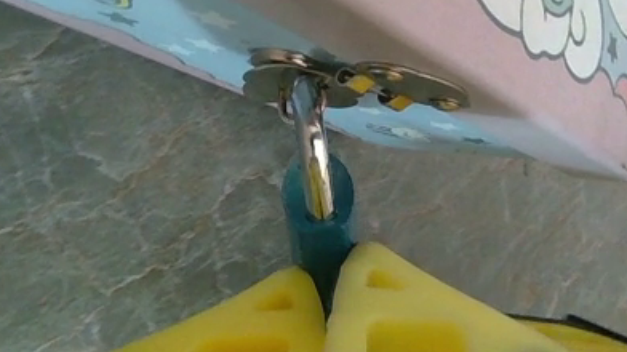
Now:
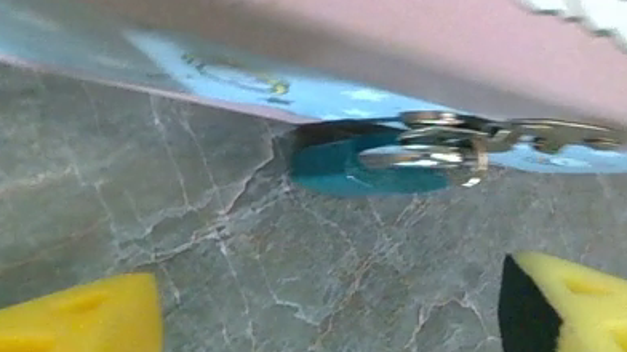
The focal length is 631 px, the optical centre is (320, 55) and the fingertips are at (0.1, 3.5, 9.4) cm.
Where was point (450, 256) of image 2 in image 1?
[264, 135]
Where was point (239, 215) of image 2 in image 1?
[48, 62]
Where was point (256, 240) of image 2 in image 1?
[64, 91]
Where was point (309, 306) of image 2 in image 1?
[114, 162]
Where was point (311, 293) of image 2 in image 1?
[118, 149]
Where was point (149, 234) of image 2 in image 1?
out of view
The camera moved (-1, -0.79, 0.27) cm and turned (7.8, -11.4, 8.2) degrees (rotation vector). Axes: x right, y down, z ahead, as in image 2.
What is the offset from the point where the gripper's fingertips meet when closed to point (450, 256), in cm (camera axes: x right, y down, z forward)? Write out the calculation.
In image 1: (264, 135)
Lens distortion: small
Without the rotation = (264, 135) rotated by (-7.8, 11.4, -8.2) degrees = (409, 223)
Shift in x = 409 − 450 = -41 px
Pixels from centre = 409 − 320 = 89 px
Depth = (focal length × move right − pixels from centre × move ahead) ÷ shift = (631 × (-1) − 89 × 0.27) ÷ (-41) = (-631 − 24.03) ÷ (-41) = -655.03 ÷ (-41) = 16.0 cm
Right of the camera = (x − centre x) × depth ÷ focal length = (450 − 320) × 16.0 ÷ 631 = 3.3 cm
Down from the camera = (y − centre y) × depth ÷ focal length = (256 − 55) × 16.0 ÷ 631 = 5.1 cm
Offset = (right, down, depth) − fingertips = (3.3, 5.1, 16.0) − (0.1, 3.5, 9.4) = (3.2, 1.6, 6.6) cm
Would the fingertips close on that exact spot? no
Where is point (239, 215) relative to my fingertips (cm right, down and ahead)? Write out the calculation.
In image 1: (48, 62)
Lens distortion: small
Without the rotation = (48, 62) rotated by (-7.8, 11.4, -8.2) degrees = (193, 174)
Shift in x = 193 − 239 = -46 px
Pixels from centre = 193 − 320 = -127 px
Depth = (focal length × move right − pixels from centre × move ahead) ÷ shift = (631 × (-1) − (-127) × 0.27) ÷ (-46) = (-631 − (-34.29)) ÷ (-46) = -596.71 ÷ (-46) = 13.0 cm
Right of the camera = (x − centre x) × depth ÷ focal length = (239 − 320) × 13.0 ÷ 631 = -1.7 cm
Down from the camera = (y − centre y) × depth ÷ focal length = (215 − 55) × 13.0 ÷ 631 = 3.3 cm
Offset = (right, down, depth) − fingertips = (-1.7, 3.3, 13.0) − (0.1, 3.5, 9.4) = (-1.8, -0.2, 3.6) cm
Would the fingertips close on that exact spot? no
